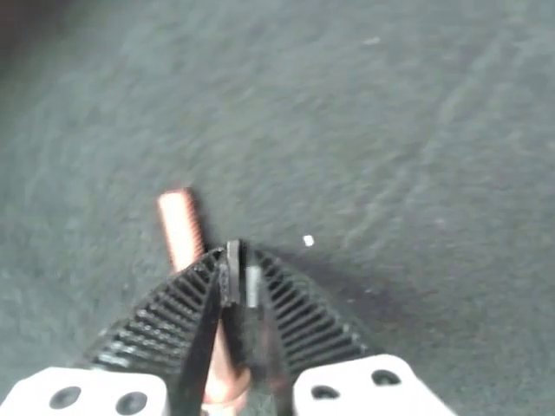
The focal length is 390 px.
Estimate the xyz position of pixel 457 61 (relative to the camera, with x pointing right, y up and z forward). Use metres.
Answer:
(0.046, 0.035, 0.097)

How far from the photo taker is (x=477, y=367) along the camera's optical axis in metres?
0.13

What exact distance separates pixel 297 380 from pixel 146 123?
7.7 cm

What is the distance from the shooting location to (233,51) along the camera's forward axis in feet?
0.33

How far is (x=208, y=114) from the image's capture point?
10.8 cm

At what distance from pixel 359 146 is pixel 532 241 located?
56 mm

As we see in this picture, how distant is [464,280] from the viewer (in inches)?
4.62

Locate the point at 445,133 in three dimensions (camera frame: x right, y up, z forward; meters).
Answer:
(0.046, 0.018, 0.103)

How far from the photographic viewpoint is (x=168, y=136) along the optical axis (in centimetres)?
11.1

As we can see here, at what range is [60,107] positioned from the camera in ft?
0.36

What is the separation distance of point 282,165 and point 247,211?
0.02m

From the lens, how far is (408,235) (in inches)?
4.48

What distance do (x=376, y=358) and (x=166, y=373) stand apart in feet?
0.14

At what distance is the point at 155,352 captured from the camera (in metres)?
0.08

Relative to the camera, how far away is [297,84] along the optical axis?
0.10 metres

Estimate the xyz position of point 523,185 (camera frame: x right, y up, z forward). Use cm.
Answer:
(6.8, 0.4, 10.6)

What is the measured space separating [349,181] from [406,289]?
3.8 centimetres

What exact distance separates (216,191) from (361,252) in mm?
47
